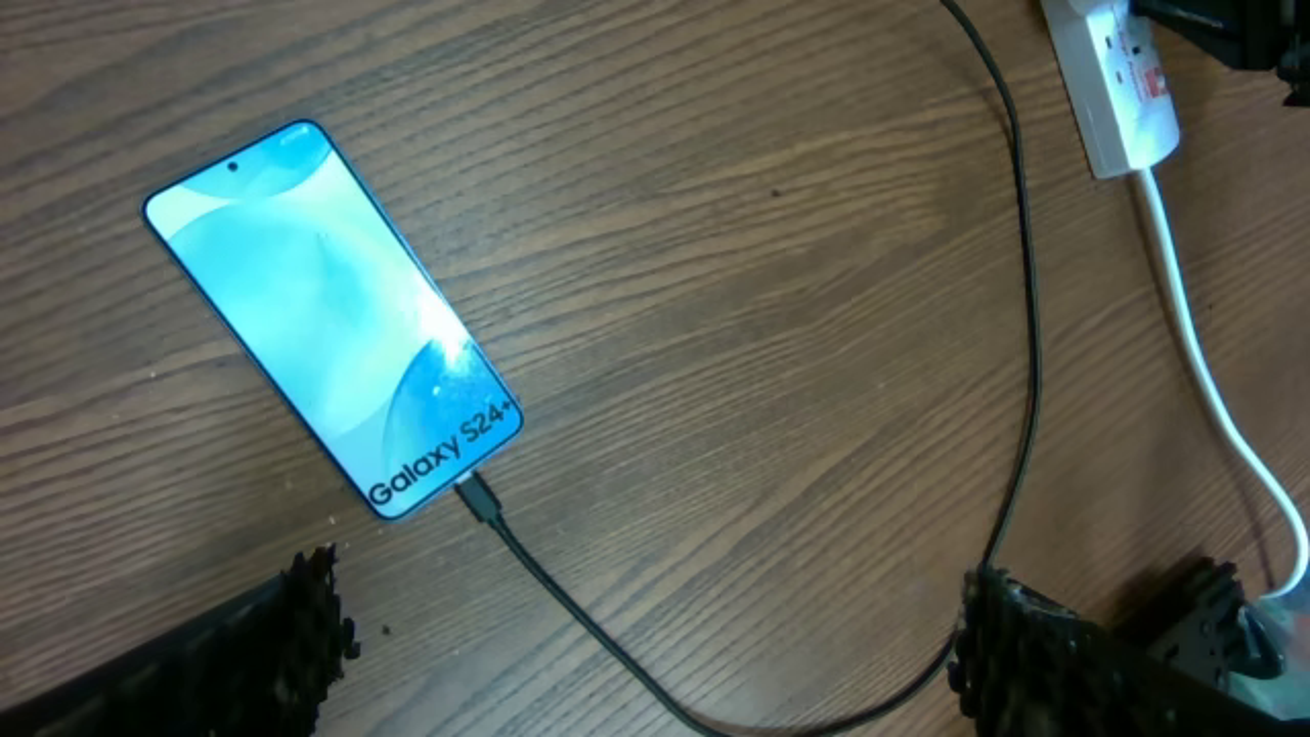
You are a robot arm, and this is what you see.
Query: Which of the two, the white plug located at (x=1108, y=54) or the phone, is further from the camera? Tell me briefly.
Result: The white plug, by depth.
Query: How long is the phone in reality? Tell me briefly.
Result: Roughly 156 millimeters.
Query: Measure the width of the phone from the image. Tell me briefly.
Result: roughly 75 millimeters
